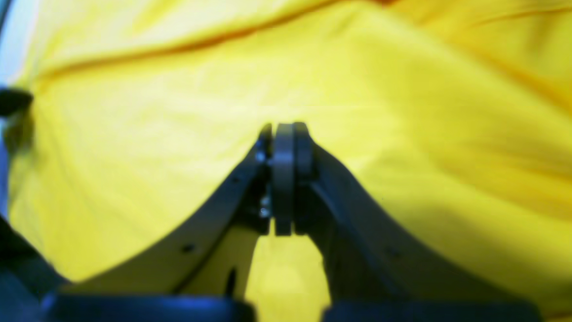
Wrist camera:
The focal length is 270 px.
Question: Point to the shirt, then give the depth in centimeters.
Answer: (415, 128), 14.9 cm

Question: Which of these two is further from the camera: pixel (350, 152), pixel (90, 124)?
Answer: Pixel (90, 124) lies farther out.

